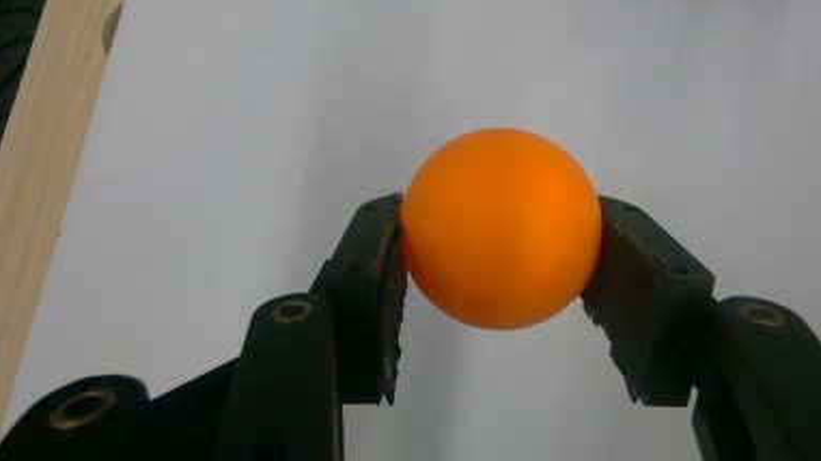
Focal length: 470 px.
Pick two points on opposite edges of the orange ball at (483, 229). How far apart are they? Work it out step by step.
Actual size ≈ 3.4 cm
Edges: (404, 229), (600, 229)
Apparent size = 600 − 404 = 196 px
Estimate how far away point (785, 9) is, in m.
0.231
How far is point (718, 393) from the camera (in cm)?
6.0
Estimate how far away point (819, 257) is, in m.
0.209
